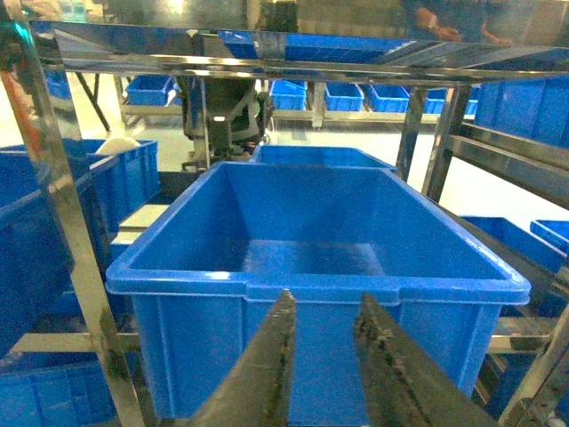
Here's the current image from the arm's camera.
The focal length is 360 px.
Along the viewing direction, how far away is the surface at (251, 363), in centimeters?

7.0cm

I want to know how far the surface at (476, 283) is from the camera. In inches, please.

11.5in

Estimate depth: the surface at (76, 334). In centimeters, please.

47.6cm

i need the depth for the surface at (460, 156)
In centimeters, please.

104.5cm

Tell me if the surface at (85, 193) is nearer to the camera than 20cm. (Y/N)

N

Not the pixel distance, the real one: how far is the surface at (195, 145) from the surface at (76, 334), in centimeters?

71.8cm

